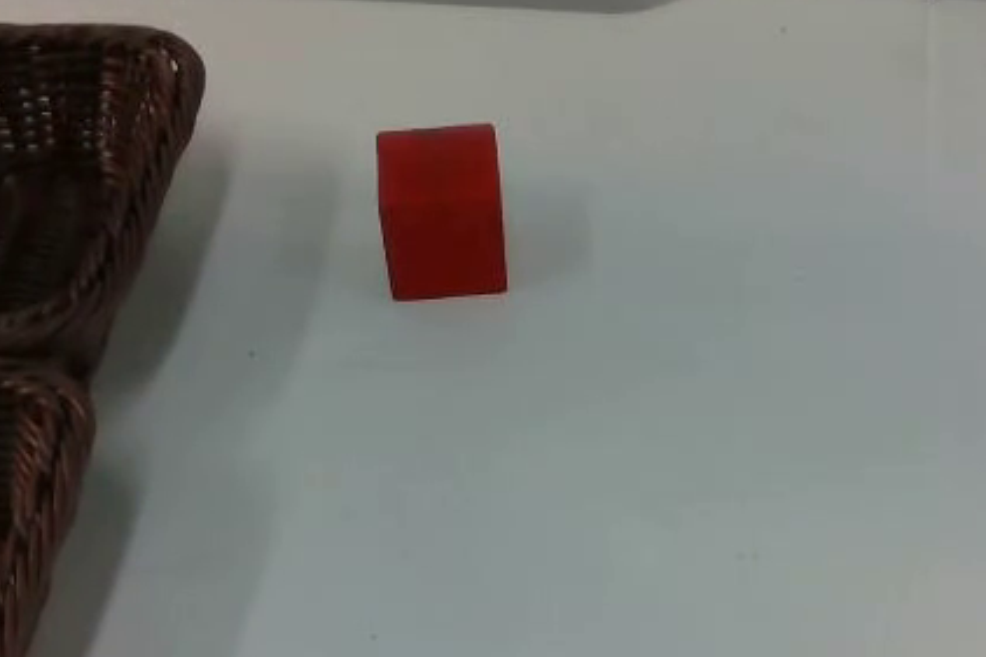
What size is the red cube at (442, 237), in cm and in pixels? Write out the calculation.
Actual size ≈ 6.6 cm
Opposite edges: (435, 130), (447, 296)
Apparent size = √((447 - 435)² + (296 - 130)²) = 166 px
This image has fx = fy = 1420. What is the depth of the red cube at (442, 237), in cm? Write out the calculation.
Depth = focal length × actual size / apparent size = 1420 × 6.6 / 166 = 56.5 cm
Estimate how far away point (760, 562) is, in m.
0.490
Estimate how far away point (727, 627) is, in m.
0.472
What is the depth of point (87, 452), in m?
0.457
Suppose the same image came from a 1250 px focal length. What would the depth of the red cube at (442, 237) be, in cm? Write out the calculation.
Depth = focal length × actual size / apparent size = 1250 × 6.6 / 166 = 49.7 cm
